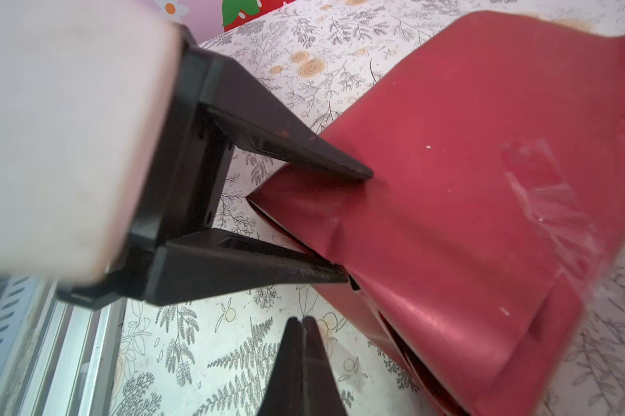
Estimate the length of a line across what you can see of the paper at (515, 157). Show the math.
Actual size ≈ 14.2 cm
Edges: (417, 49), (612, 262)
Apparent size = √((612 − 417)² + (262 − 49)²) = 289 px
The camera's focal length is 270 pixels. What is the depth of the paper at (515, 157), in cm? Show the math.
Depth = focal length × actual size ÷ apparent size = 270 × 14.2 ÷ 289 = 13.3 cm
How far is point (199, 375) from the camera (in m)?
0.174
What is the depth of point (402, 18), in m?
0.372
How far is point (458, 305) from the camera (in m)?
0.082
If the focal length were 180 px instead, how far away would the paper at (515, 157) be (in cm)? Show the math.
Depth = focal length × actual size ÷ apparent size = 180 × 14.2 ÷ 289 = 8.8 cm
